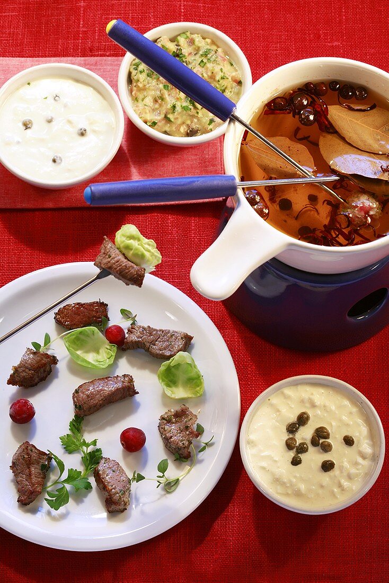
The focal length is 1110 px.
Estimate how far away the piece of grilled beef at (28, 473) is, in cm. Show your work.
Edges: (35, 446), (18, 503)
Actual size: about 4.0 cm
Size in the image = sqrt((35 - 18)^2 + (503 - 446)^2) = 59 px
Depth = focal length * actual size / size in the image = 1110 * 4.0 / 59 = 75.3 cm
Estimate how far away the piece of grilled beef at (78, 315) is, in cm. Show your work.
Edges: (54, 317), (108, 314)
Actual size: about 3.9 cm
Size in the image = sqrt((108 - 54)^2 + (317 - 314)^2) = 54 px
Depth = focal length * actual size / size in the image = 1110 * 3.9 / 54 = 80.2 cm
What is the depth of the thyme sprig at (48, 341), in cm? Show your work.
Edges: (31, 344), (136, 314)
Actual size: about 7.9 cm
Size in the image = sqrt((136 - 31)^2 + (344 - 314)^2) = 109 px
Depth = focal length * actual size / size in the image = 1110 * 7.9 / 109 = 80.4 cm
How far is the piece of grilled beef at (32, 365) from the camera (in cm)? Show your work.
Edges: (7, 384), (56, 357)
Actual size: about 3.9 cm
Size in the image = sqrt((56 - 7)^2 + (384 - 357)^2) = 56 px
Depth = focal length * actual size / size in the image = 1110 * 3.9 / 56 = 77.3 cm
